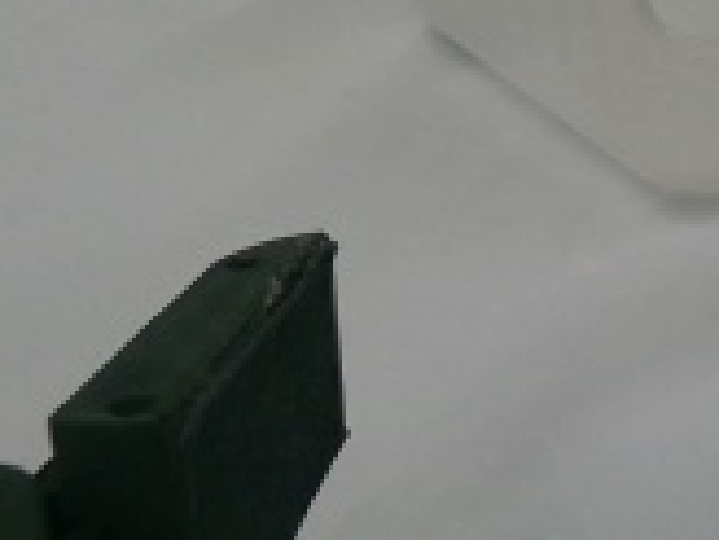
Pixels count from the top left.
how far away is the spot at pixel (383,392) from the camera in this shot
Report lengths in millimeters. about 197 mm
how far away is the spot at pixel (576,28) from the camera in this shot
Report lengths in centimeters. about 19.7 cm
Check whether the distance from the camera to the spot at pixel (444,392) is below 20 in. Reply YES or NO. YES
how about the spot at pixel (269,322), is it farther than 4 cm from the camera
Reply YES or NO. YES
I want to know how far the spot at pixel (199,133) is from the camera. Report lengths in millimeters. about 274 mm
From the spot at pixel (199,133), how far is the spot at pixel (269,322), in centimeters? about 19.4 cm
